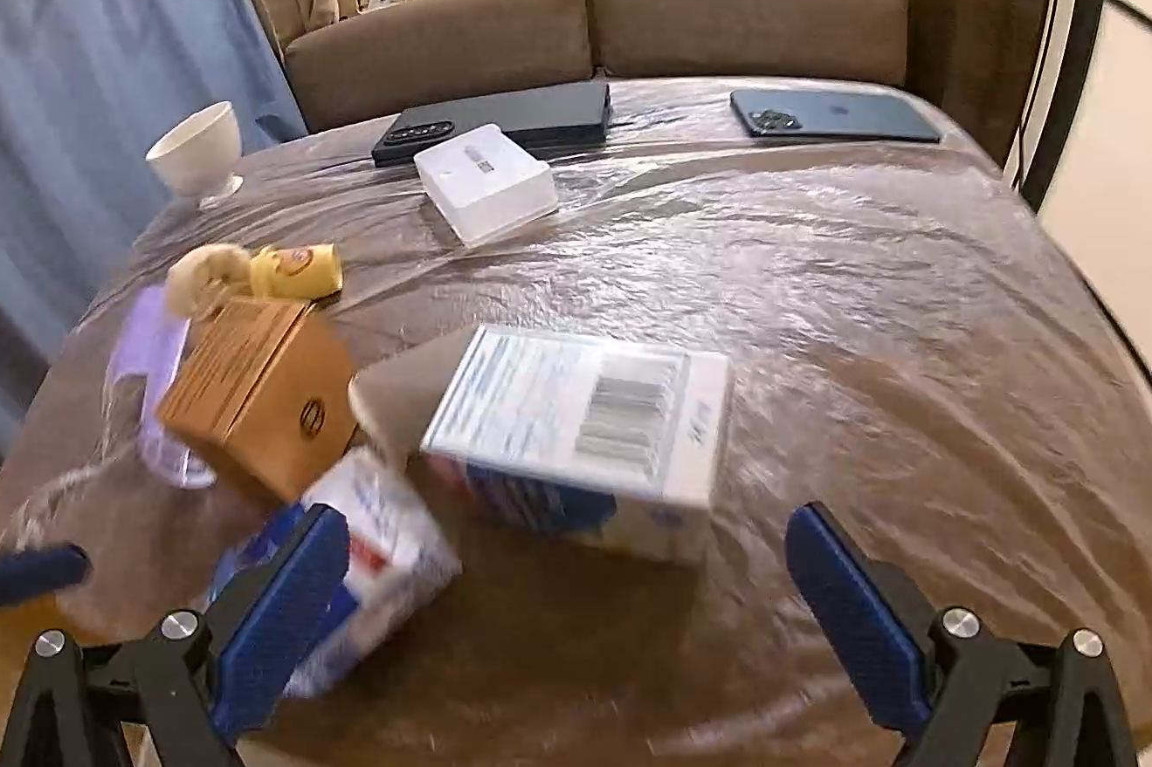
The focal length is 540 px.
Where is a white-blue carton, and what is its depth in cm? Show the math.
Pixel: (588, 433)
Endpoints: (431, 417), (718, 460)
Apparent size = √((718 - 431)² + (460 - 417)²) = 290 px
Real size ≈ 7.8 cm
Distance from the camera = focal length · real size / apparent size = 540 · 7.8 / 290 = 14.5 cm
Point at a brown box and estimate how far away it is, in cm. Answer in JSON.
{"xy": [265, 407], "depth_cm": 15.5}
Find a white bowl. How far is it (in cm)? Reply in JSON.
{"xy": [195, 152], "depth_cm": 33.4}
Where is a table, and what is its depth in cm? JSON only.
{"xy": [859, 345], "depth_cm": 20.2}
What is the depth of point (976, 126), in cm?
127.0
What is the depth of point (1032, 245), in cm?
22.6
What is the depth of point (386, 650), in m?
0.151
